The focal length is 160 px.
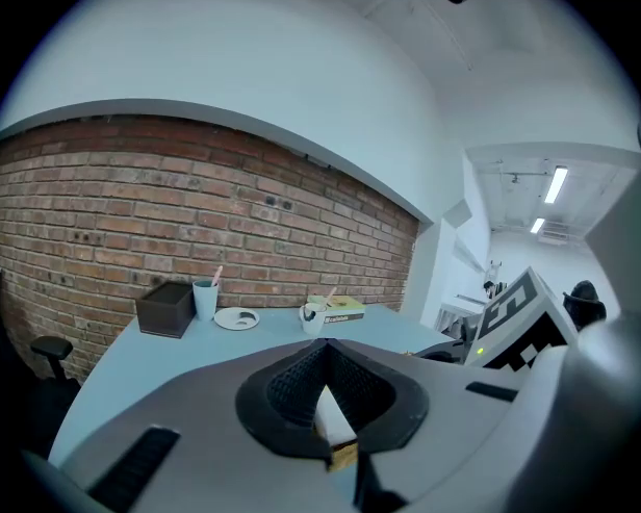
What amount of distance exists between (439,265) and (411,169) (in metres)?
0.755

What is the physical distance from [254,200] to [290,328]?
0.490m

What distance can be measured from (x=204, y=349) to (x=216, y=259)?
31.5cm

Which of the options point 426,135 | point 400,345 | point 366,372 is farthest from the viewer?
point 426,135

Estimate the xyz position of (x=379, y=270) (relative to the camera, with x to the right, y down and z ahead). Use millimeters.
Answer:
(377, 86, 967)

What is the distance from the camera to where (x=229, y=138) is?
464mm

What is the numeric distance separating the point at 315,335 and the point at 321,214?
1.659 ft

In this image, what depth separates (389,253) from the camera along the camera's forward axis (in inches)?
39.28

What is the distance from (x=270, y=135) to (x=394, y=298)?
1243mm

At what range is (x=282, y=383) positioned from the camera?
6.1cm

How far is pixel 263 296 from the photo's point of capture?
62.3 centimetres

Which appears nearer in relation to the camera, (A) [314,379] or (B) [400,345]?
(A) [314,379]

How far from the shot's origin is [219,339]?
361 mm

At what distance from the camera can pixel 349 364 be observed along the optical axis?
0.250 ft

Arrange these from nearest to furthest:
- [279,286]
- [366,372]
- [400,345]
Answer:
[366,372]
[400,345]
[279,286]

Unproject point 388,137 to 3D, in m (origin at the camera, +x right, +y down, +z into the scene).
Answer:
(0.350, -0.625, 0.673)

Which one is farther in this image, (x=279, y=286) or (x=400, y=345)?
(x=279, y=286)

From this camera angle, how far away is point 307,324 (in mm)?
494

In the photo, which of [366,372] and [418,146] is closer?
[366,372]

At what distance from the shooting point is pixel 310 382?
80 mm

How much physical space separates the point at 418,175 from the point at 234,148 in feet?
3.343

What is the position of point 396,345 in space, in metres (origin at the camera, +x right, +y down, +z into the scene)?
(0.285, 0.335, 0.500)

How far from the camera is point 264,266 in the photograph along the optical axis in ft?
2.007
